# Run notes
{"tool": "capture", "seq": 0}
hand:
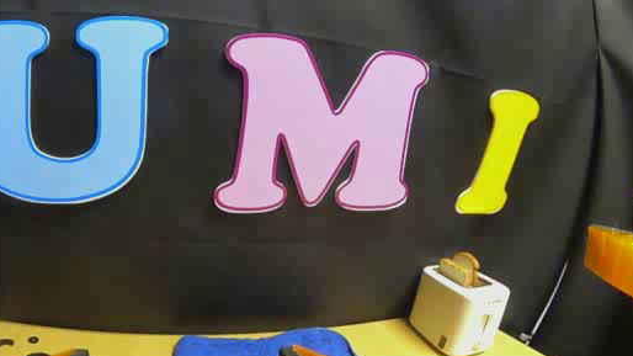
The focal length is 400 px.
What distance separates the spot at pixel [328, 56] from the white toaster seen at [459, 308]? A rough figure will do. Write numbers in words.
Fifty-seven centimetres
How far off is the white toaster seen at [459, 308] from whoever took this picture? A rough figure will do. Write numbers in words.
Seventy centimetres
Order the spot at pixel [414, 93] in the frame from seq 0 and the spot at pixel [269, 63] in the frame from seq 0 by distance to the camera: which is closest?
The spot at pixel [269, 63] in the frame from seq 0
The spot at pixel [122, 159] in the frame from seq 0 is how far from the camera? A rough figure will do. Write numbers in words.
Fifty-one centimetres
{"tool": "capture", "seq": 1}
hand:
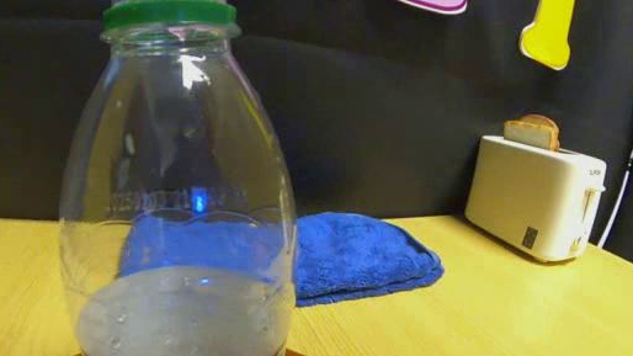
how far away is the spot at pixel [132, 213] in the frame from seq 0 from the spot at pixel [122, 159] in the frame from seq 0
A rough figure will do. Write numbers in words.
Ten centimetres
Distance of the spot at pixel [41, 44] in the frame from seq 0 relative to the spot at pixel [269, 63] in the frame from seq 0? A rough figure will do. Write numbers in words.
Thirty-four centimetres
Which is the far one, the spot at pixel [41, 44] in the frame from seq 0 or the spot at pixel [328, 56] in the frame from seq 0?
The spot at pixel [328, 56] in the frame from seq 0
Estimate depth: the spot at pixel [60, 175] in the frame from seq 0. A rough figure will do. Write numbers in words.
Forty-eight centimetres
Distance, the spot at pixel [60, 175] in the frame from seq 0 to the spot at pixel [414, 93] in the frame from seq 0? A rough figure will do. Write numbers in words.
Sixty centimetres
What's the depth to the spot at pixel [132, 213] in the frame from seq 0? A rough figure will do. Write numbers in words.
Fifty-four centimetres
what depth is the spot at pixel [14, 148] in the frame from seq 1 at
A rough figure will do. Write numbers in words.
Thirty-three centimetres
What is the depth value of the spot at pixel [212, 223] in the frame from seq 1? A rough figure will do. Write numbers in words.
Eight centimetres
